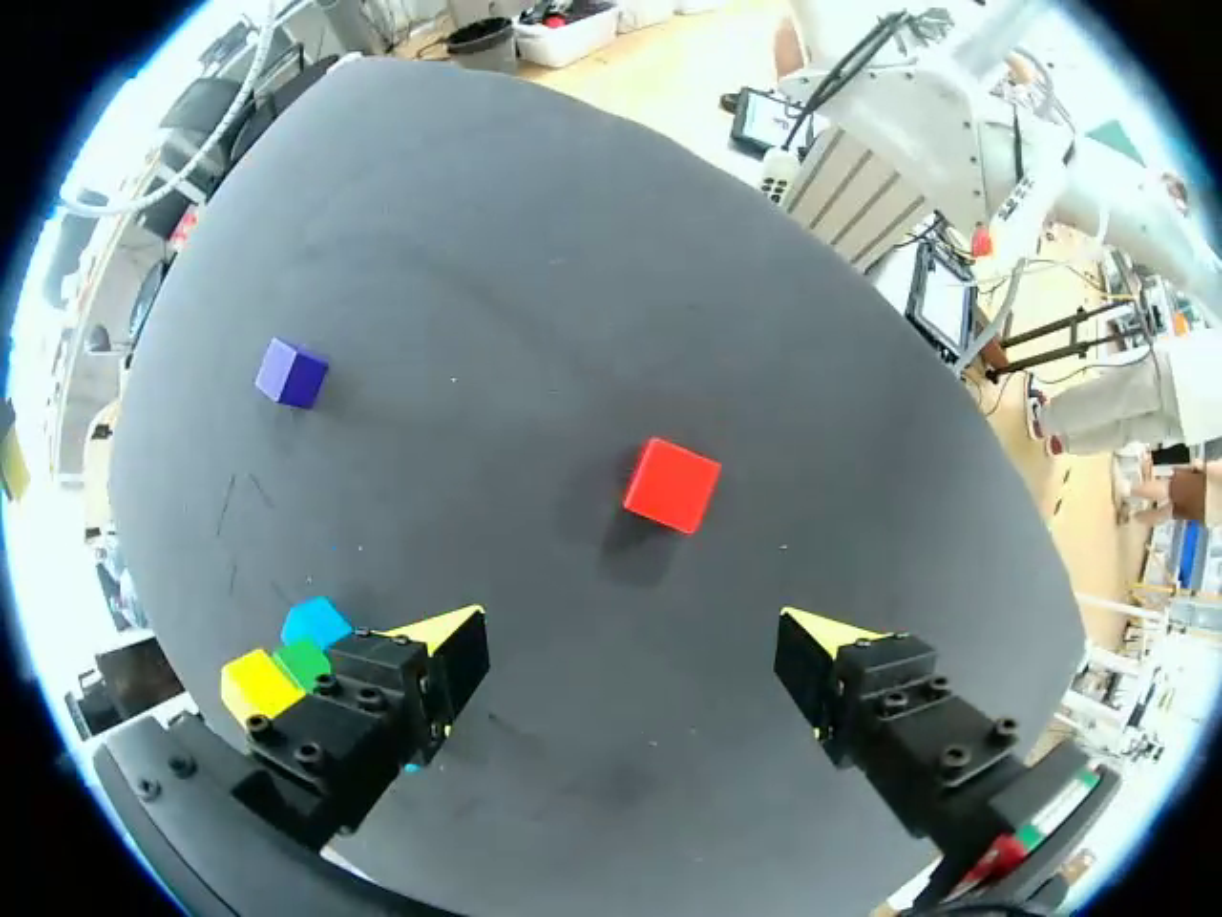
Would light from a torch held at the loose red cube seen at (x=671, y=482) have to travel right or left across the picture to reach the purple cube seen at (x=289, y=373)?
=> Left.
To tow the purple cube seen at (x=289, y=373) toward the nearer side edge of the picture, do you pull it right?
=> No.
